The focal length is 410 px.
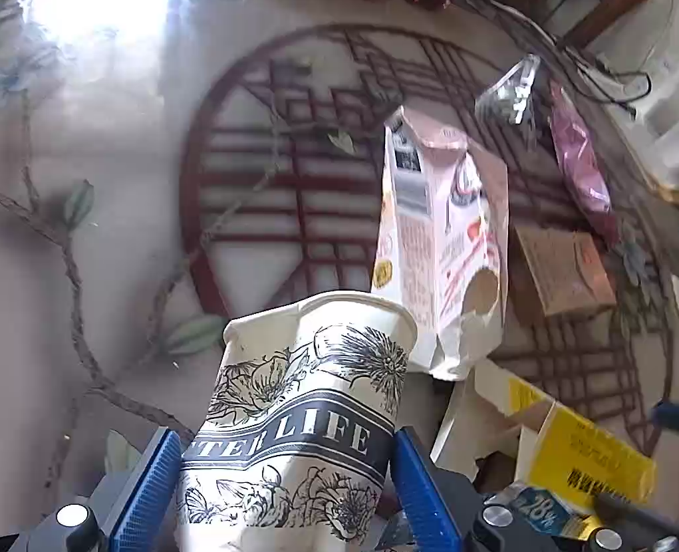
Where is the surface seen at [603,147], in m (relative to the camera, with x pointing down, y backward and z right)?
(-0.159, -0.390, 0.311)

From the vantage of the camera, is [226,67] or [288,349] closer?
[288,349]

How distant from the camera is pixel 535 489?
13.6 cm

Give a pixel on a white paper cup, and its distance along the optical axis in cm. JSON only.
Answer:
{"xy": [304, 437], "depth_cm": 9.4}

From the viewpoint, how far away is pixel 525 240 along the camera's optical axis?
22.5 centimetres

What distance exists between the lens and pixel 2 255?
0.15m

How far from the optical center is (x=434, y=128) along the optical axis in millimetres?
234

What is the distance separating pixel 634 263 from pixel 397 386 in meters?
0.33

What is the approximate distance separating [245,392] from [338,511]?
44 millimetres

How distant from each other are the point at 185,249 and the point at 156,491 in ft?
0.40

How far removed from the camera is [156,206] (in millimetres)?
188

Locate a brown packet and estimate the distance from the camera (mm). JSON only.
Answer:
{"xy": [561, 273], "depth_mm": 228}

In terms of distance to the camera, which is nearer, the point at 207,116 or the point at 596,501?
the point at 596,501

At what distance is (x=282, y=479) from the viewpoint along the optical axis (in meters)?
0.09

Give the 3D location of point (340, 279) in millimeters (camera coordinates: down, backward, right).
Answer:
(2, -200, 1)

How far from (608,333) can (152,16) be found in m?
0.43

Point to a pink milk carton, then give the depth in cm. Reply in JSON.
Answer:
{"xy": [438, 239], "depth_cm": 19.6}

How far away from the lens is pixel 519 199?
27.7 centimetres

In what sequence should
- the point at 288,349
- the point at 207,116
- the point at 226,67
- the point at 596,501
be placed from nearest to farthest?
the point at 288,349
the point at 596,501
the point at 207,116
the point at 226,67

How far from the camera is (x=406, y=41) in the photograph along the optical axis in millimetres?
333
